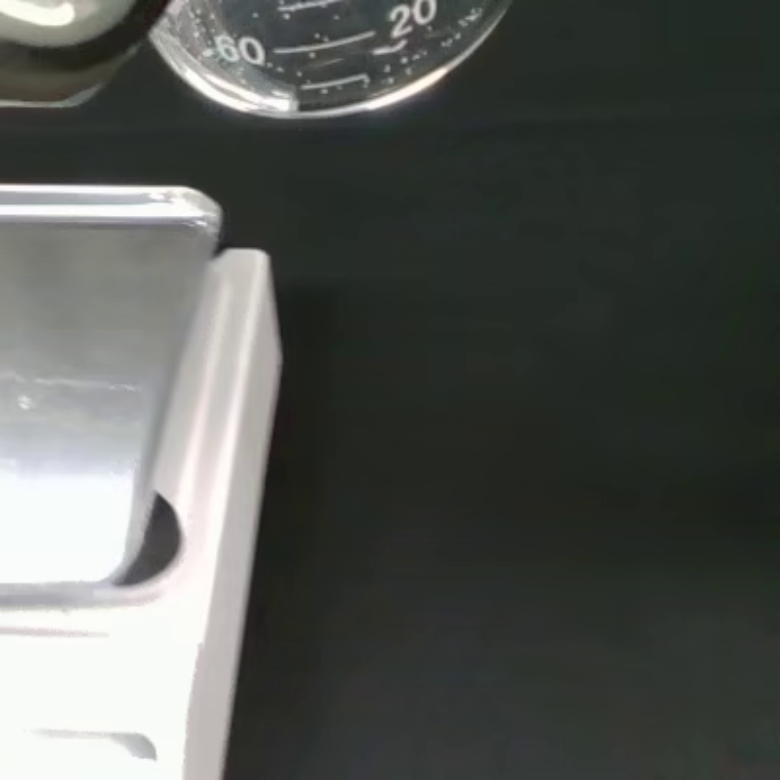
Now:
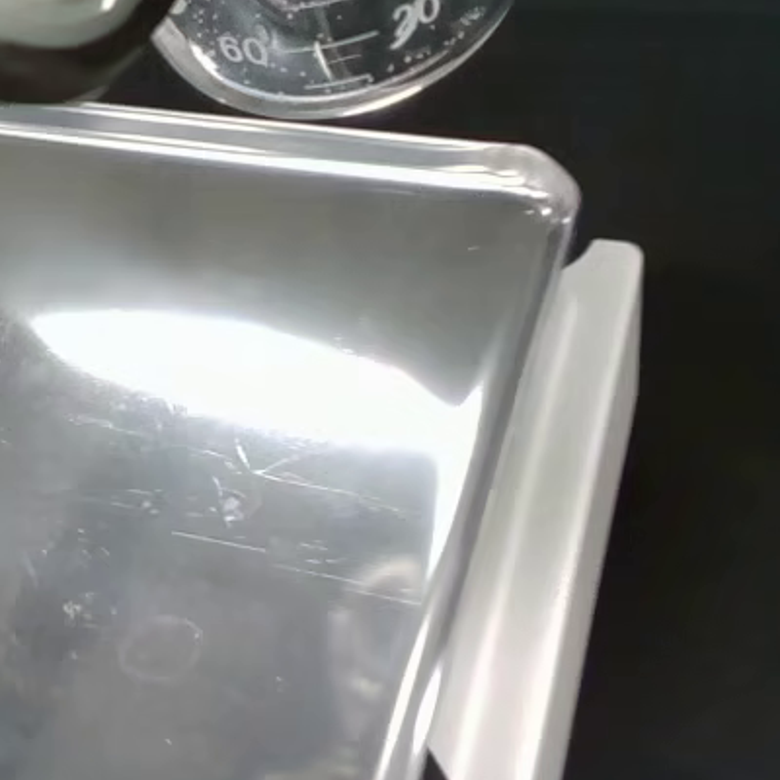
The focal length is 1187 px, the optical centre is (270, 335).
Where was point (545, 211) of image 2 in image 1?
[201, 224]
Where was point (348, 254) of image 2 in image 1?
[80, 261]
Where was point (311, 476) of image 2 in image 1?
[71, 380]
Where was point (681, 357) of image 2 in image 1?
[309, 335]
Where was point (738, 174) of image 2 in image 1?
[337, 224]
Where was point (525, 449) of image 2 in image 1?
[203, 362]
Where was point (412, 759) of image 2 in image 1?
[147, 501]
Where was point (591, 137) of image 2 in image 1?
[241, 209]
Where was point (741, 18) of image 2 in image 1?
[334, 128]
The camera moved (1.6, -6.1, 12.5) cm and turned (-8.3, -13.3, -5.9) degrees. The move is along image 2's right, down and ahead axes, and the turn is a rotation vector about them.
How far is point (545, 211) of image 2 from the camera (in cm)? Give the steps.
Same point in image 1: (201, 224)
Lens distortion: small
Without the rotation = (201, 224) rotated by (8.3, 13.3, 5.9) degrees = (502, 51)
Parallax in y = 51 - 211 = -160 px
Pixels from centre = 51 - 335 = -284 px
Depth = (focal length * move down - pixels from centre * move ahead) / parallax = (1187 * (-6.1) - (-284) * 12.5) / (-160) = (-7240.7 - (-3550)) / (-160) = -3690.7 / (-160) = 23.1 cm
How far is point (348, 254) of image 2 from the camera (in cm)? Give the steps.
Same point in image 1: (80, 261)
Lens distortion: small
Without the rotation = (80, 261) rotated by (8.3, 13.3, 5.9) degrees = (374, 81)
Parallax in y = 81 - 254 = -173 px
Pixels from centre = 81 - 335 = -254 px
Depth = (focal length * move down - pixels from centre * move ahead) / parallax = (1187 * (-6.1) - (-254) * 12.5) / (-173) = (-7240.7 - (-3175)) / (-173) = -4065.7 / (-173) = 23.5 cm
